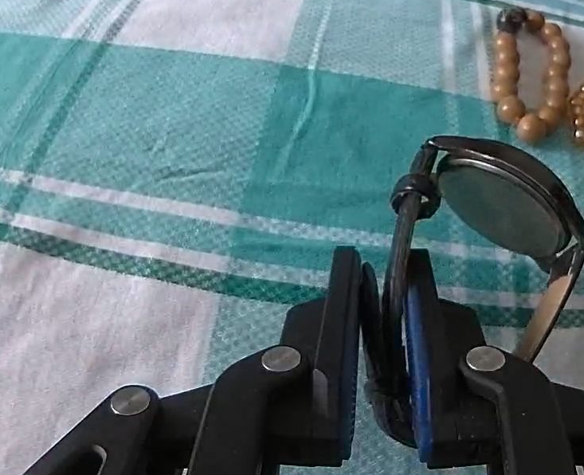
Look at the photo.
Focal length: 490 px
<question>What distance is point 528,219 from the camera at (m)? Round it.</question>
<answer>0.11 metres</answer>
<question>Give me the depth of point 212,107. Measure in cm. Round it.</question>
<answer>18 centimetres</answer>
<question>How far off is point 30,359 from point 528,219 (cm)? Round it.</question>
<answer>14 centimetres</answer>
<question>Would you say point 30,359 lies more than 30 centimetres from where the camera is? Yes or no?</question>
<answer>no</answer>
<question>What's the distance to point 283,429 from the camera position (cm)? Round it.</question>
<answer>8 centimetres</answer>
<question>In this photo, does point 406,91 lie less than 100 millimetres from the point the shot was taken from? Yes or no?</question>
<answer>no</answer>
